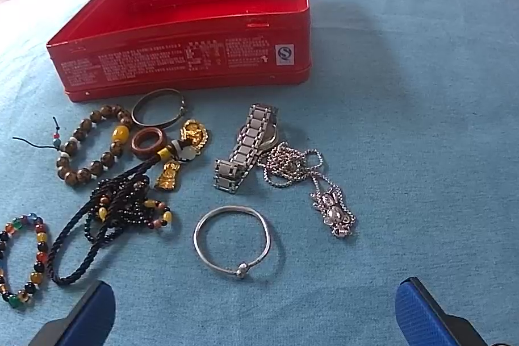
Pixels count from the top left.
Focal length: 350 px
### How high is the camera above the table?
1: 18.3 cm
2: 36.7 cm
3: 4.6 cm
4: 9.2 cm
1

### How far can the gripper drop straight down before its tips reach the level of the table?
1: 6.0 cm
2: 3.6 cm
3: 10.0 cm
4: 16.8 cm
1

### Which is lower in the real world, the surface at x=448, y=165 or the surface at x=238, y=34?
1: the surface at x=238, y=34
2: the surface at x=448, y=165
2

